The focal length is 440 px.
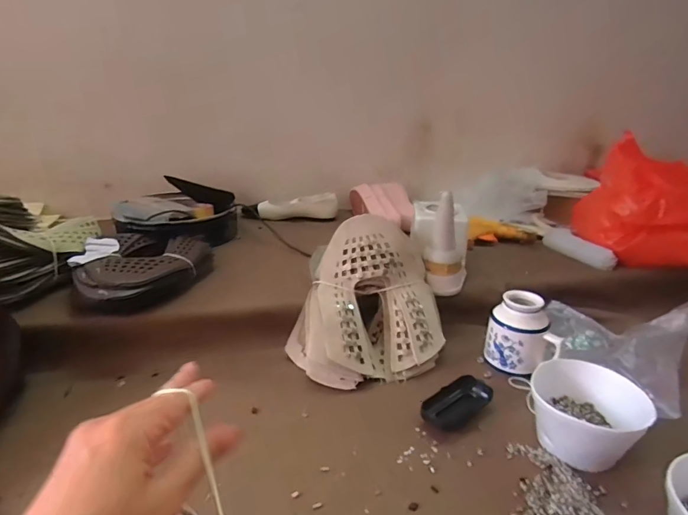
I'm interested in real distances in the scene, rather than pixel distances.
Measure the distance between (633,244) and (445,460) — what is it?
0.691 m

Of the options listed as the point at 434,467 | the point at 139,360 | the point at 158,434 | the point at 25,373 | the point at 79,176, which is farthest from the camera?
the point at 79,176

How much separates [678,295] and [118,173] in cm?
137.3

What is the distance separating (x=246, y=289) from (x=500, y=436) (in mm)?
467

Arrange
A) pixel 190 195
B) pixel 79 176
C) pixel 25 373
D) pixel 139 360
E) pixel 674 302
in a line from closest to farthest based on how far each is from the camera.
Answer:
pixel 25 373 → pixel 139 360 → pixel 674 302 → pixel 190 195 → pixel 79 176

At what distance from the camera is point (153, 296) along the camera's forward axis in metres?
0.726

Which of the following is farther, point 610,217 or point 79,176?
point 79,176

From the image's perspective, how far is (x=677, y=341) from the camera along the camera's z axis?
0.715m

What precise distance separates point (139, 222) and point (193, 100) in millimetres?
699

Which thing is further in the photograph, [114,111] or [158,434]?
[114,111]

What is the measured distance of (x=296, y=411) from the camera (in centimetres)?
59.3

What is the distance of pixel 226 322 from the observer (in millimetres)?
726

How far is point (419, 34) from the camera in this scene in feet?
3.918

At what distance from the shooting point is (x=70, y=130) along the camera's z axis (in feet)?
3.862

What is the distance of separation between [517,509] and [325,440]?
0.739 ft

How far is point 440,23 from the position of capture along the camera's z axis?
1137 mm

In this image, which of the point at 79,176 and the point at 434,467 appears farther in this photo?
the point at 79,176

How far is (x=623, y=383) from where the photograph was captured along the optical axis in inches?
21.14

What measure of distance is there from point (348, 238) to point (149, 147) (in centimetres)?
92.1

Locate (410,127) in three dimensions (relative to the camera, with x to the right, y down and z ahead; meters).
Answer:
(0.201, -0.395, 1.319)

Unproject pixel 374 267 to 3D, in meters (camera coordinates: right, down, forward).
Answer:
(0.049, 0.016, 0.696)

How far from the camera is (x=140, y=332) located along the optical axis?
69.3 cm

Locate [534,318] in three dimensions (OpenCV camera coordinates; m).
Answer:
(0.286, 0.092, 0.653)
